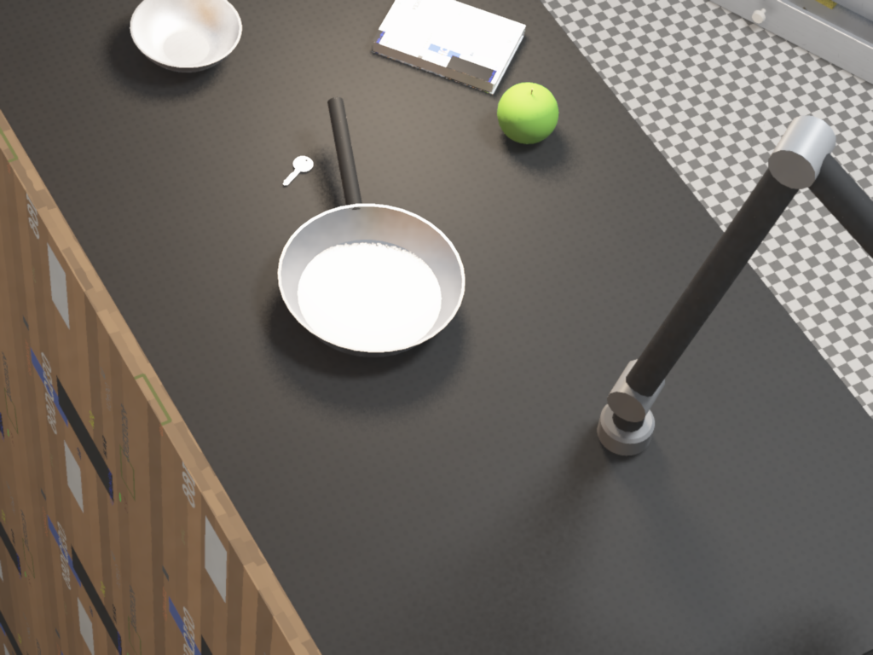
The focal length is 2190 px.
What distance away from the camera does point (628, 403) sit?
2.647m

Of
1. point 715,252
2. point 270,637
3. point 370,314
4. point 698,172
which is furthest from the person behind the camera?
point 698,172

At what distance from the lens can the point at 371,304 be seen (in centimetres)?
282.8

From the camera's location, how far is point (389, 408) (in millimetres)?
2739

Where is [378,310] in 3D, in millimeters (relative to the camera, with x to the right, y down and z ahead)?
(-74, -23, 2824)

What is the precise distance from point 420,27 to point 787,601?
39.38 inches

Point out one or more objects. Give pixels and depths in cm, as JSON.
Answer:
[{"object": "bowl", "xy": [186, 32], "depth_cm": 308.5}, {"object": "key", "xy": [299, 167], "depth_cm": 295.6}]

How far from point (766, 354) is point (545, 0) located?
1810 mm

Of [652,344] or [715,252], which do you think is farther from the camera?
[652,344]

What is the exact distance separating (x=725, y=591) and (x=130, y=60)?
112.0 cm

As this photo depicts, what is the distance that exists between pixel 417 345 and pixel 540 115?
1.277 ft

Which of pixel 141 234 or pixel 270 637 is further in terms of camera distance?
pixel 141 234

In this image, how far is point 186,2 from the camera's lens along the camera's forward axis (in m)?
3.087

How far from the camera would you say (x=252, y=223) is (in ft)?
9.499

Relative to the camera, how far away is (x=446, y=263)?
2850 mm

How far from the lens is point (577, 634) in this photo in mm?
2571

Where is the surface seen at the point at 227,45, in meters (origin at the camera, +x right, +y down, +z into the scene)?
(-0.293, -0.394, 3.057)

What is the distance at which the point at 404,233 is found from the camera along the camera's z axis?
2.882 meters
